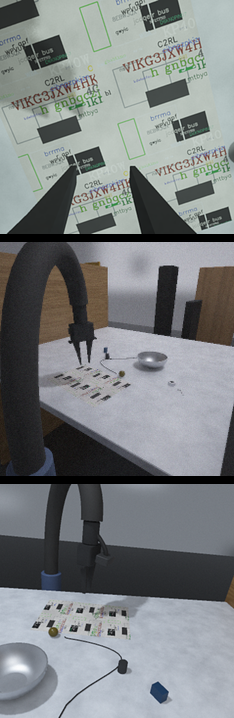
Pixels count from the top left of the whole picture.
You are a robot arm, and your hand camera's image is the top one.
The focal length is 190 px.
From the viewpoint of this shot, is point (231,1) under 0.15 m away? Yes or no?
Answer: No.
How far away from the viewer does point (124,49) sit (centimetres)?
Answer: About 18.5 cm.
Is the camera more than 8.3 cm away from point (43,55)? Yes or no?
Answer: Yes.
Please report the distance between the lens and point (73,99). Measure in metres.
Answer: About 0.187 m.
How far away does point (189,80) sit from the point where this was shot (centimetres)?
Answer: About 19.6 cm.
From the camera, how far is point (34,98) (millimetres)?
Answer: About 183 mm.
